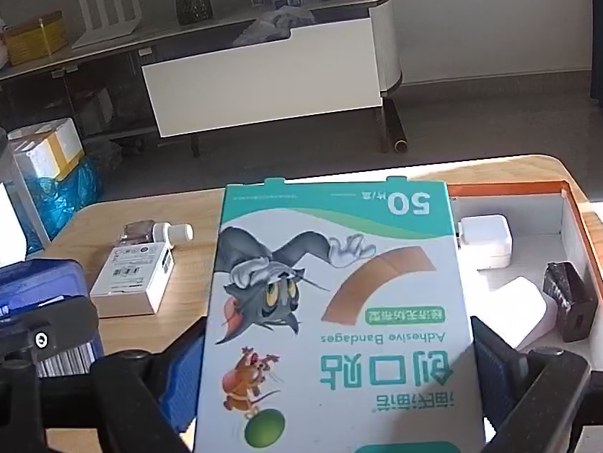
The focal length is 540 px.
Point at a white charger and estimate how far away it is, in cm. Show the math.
Pixel: (486, 242)
Edges: (483, 215), (489, 269)
Apparent span = √((489 - 483)² + (269 - 215)²) = 54 px
Actual span ≈ 4.3 cm
Depth = focal length × actual span / apparent span = 540 × 4.3 / 54 = 43.0 cm
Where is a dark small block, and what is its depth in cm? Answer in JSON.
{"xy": [571, 300], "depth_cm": 31.1}
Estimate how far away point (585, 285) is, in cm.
33.5
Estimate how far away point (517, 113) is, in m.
1.59
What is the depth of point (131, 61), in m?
1.59
